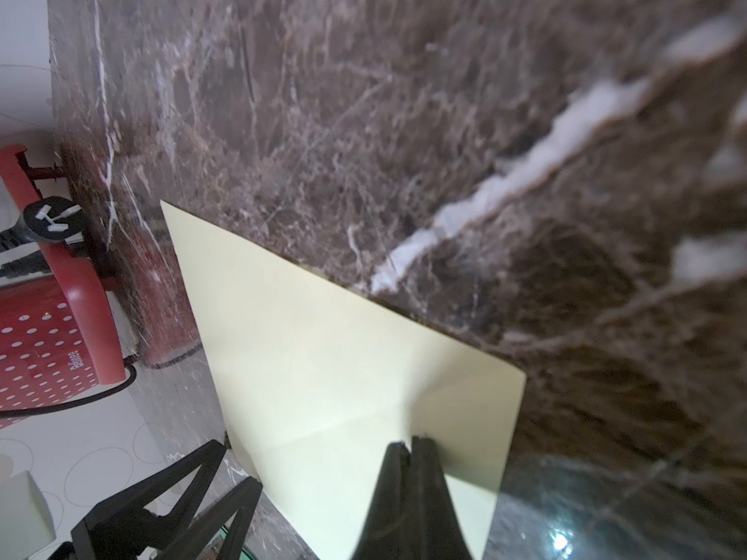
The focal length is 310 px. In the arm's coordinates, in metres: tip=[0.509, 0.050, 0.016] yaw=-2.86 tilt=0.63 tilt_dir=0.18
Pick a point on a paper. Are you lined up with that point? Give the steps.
Paper: at (336, 380)
Going straight down, the gripper lands at: (418, 449)
Gap right in the image ≈ -0.036 m
Gap up in the image ≈ 0.007 m
Image right, in the arm's axes = (cos(yaw), sin(yaw)) = (cos(-2.86), sin(-2.86)) = (-0.961, -0.278)
Image up, in the arm's axes = (-sin(yaw), cos(yaw)) = (0.278, -0.961)
Move = gap right × image right + gap up × image up = -0.036 × (-0.961, -0.278) + 0.007 × (0.278, -0.961) = (0.037, 0.003) m
Goal = tip + move = (0.509, 0.050) + (0.037, 0.003) = (0.546, 0.053) m
Length of the move = √(0.037² + 0.003²) = 0.037 m
Lined up (within 0.02 m)? 0.037 ≥ 0.02, so no
